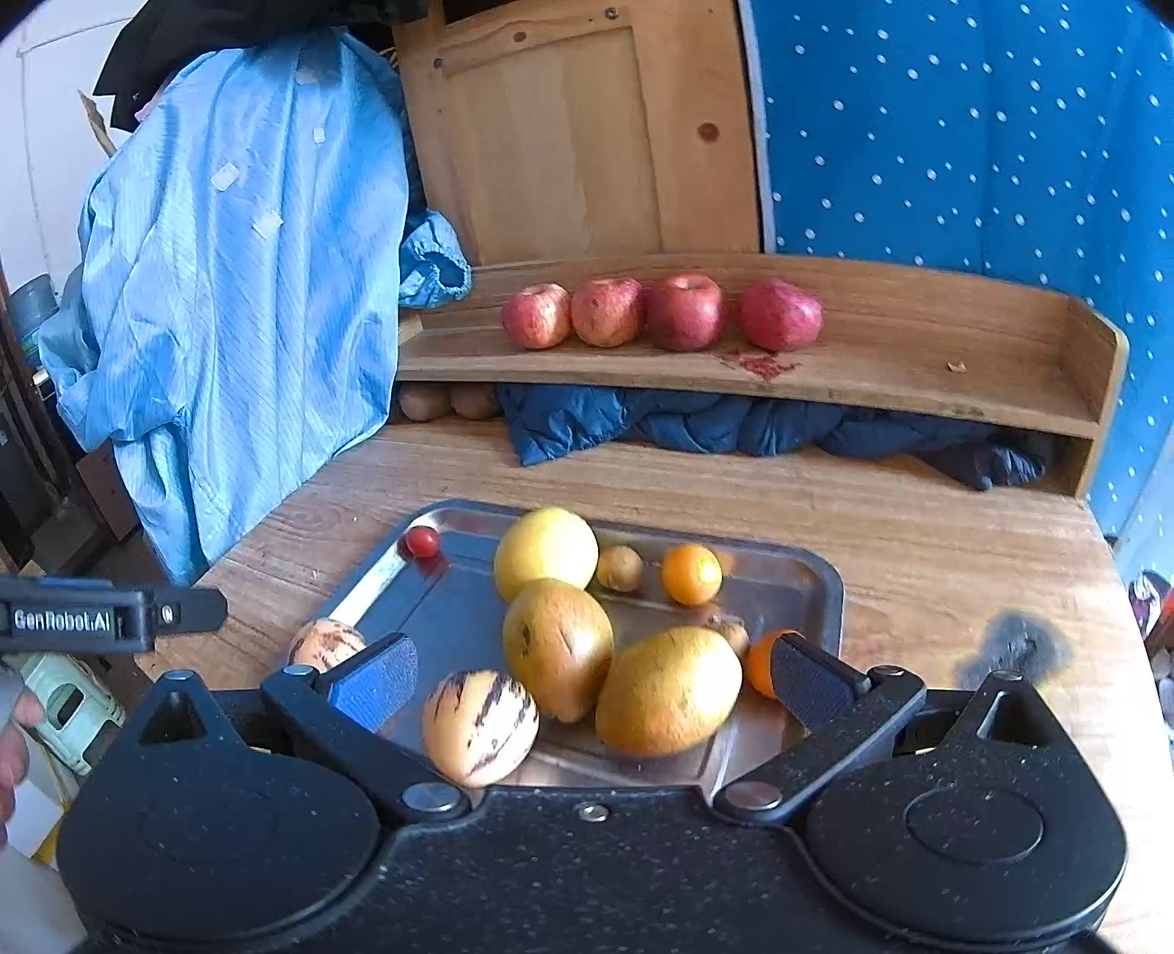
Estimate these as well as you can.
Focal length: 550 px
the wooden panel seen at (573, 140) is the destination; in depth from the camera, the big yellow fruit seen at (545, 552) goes farther
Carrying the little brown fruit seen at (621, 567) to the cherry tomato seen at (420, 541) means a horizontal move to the left in the frame.
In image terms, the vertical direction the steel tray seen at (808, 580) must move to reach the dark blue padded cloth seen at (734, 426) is up.
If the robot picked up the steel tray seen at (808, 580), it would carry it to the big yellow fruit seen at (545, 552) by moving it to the left in the frame.
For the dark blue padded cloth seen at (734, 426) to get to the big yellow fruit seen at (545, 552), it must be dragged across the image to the left.
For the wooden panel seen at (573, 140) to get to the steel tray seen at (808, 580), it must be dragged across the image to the right.
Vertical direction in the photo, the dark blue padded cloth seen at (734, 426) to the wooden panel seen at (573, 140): up.
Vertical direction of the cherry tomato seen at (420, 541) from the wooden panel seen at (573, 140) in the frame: down
